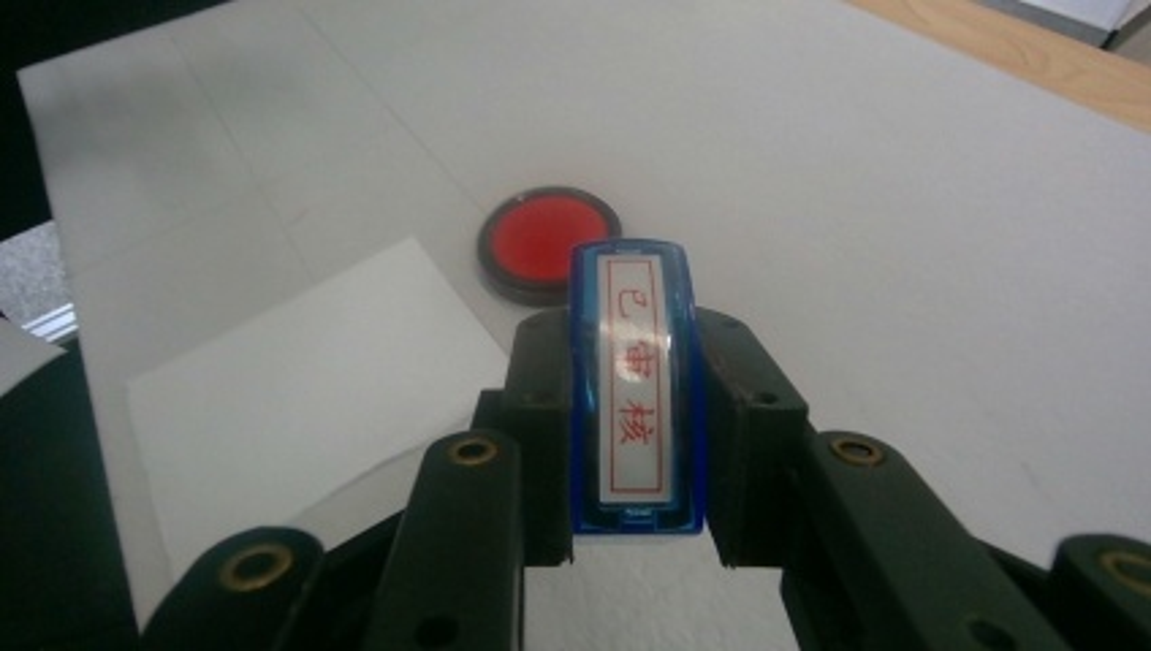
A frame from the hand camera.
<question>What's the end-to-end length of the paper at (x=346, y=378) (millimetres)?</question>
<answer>145 millimetres</answer>
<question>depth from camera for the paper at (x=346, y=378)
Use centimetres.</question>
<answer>25.9 centimetres</answer>
